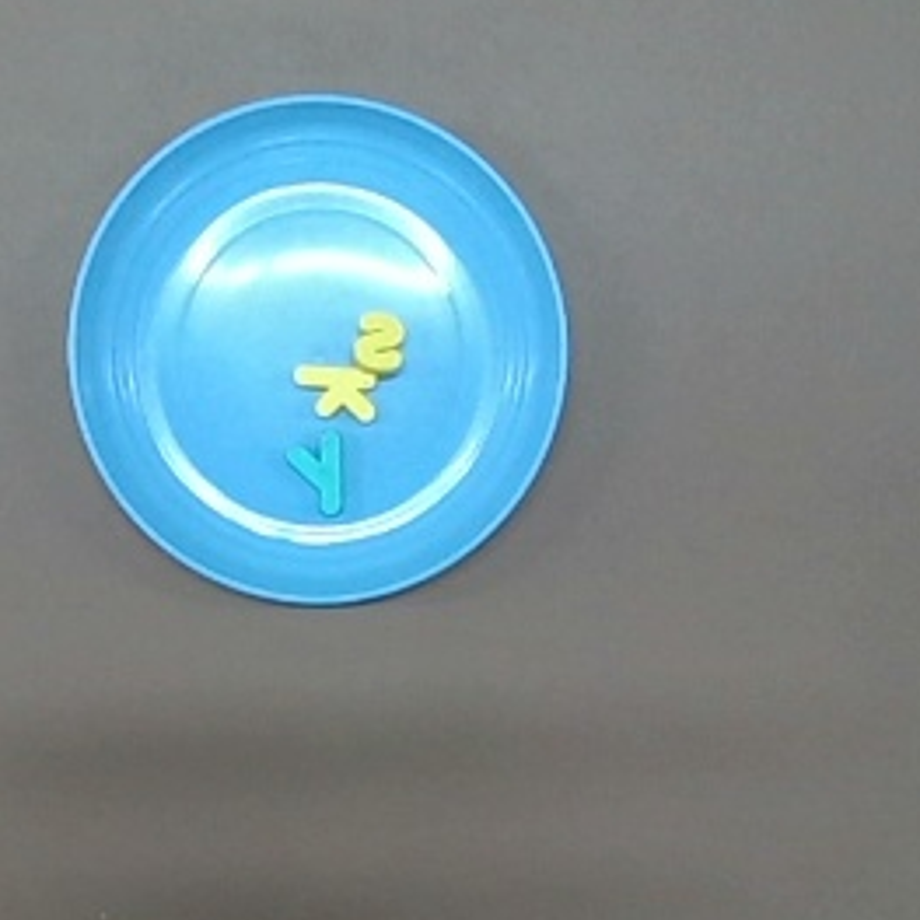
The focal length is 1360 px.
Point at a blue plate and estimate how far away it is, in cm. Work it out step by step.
Position in the image: (316, 306)
Edges: (318, 99), (318, 603)
Span in pixels = 603 − 99 = 504 px
Real span ≈ 19.8 cm
Distance from the camera = focal length × real span / span in pixels = 1360 × 19.8 / 504 = 53.4 cm
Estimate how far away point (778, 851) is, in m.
0.594
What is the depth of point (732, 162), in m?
0.549
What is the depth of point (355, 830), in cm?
59.3
